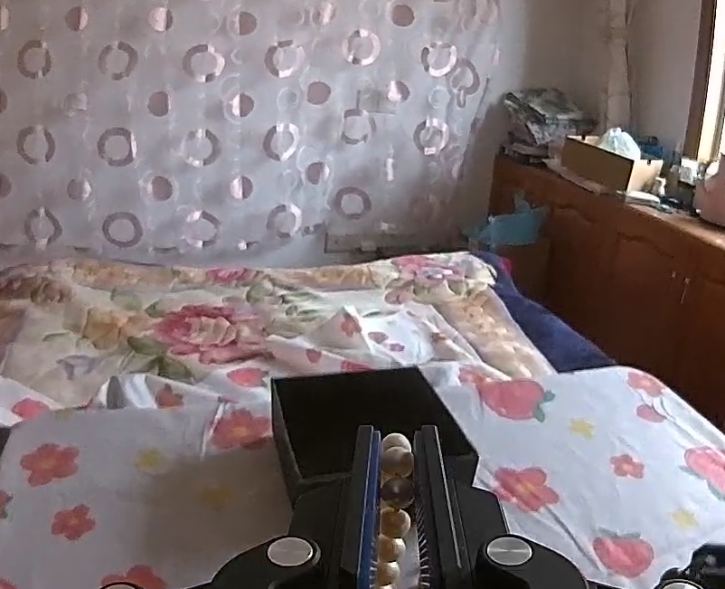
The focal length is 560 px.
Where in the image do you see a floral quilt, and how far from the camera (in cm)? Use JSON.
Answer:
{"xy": [217, 323], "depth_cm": 122.7}

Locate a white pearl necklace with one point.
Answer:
[389, 531]

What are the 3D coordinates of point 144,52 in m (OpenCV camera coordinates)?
(-0.808, -0.879, 1.791)

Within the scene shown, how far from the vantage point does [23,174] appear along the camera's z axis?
1801 mm

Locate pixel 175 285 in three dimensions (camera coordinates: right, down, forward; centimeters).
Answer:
(-48.0, -2.4, 137.7)

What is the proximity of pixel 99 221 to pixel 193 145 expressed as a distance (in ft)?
1.542

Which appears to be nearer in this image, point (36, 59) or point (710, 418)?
point (710, 418)

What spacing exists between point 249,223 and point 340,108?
0.581 metres

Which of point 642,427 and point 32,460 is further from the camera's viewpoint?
point 642,427

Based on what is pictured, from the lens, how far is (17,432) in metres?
0.420

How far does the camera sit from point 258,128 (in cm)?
204.8

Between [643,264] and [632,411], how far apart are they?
1299 mm

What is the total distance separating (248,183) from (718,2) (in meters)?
1.970

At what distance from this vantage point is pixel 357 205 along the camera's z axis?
7.525 ft

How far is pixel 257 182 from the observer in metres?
2.133

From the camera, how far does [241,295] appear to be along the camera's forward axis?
1.374 m

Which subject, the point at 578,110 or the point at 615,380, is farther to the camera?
the point at 578,110

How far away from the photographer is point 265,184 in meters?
2.144

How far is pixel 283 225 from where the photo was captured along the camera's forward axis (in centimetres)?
223.9
